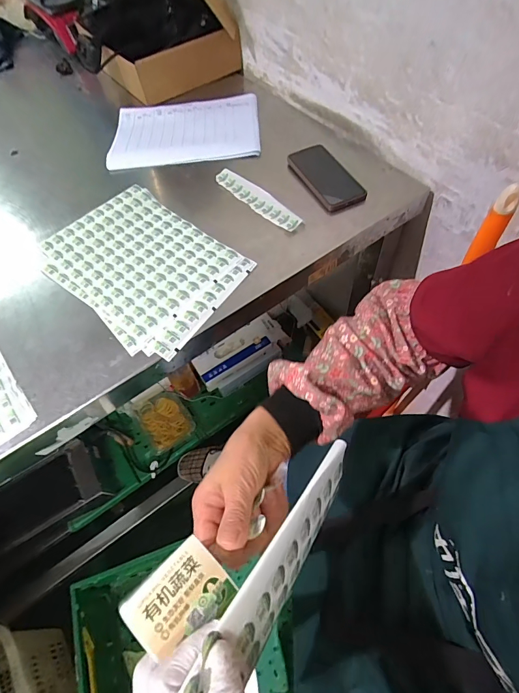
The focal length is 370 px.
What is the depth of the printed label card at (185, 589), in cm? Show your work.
Edge pixels: (138, 642), (219, 563)
Physical size ≈ 7.1 cm
Apparent size = √((219 − 138)² + (642 − 563)²) = 113 px
Depth = focal length × physical size ÷ apparent size = 370 × 7.1 ÷ 113 = 23.2 cm
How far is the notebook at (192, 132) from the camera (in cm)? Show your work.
Edge pixels: (111, 144), (259, 127)
Physical size ≈ 30.8 cm
Apparent size = √((259 − 111)² + (144 − 127)²) = 149 px
Depth = focal length × physical size ÷ apparent size = 370 × 30.8 ÷ 149 = 76.5 cm
